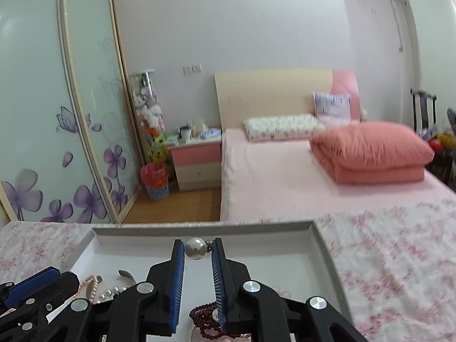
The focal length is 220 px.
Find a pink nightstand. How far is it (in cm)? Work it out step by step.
Position in the image: (197, 160)
Opposite edges: (195, 139), (201, 188)
Span in pixels = sqrt((201 - 195)^2 + (188 - 139)^2) = 49 px
Real span: about 45.4 cm
Depth = focal length * real span / span in pixels = 220 * 45.4 / 49 = 203.8 cm
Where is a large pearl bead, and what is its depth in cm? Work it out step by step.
Position in the image: (195, 247)
Opposite edges: (196, 237), (196, 259)
Span in pixels = 259 - 237 = 22 px
Real span: about 1.3 cm
Depth = focal length * real span / span in pixels = 220 * 1.3 / 22 = 13.0 cm
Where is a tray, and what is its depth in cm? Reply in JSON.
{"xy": [287, 257], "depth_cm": 24.5}
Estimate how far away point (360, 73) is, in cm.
156.4
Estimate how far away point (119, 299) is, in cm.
6.9
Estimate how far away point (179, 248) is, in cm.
11.0
